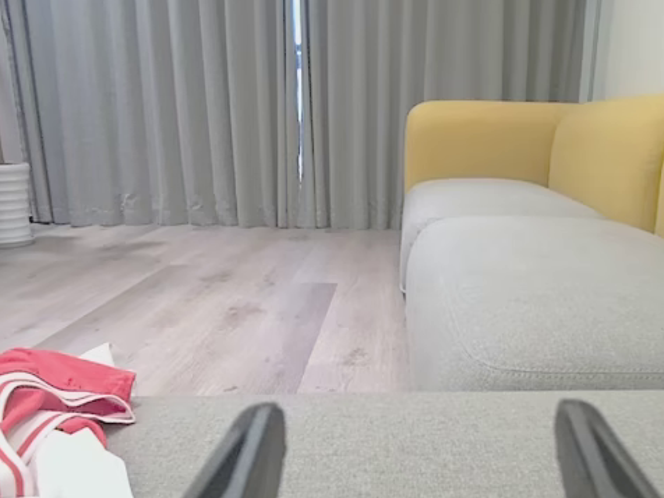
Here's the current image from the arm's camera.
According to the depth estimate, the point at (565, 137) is 8.7 ft from the camera.
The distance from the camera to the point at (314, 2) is 12.3 ft.
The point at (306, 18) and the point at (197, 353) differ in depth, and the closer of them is the point at (197, 353).
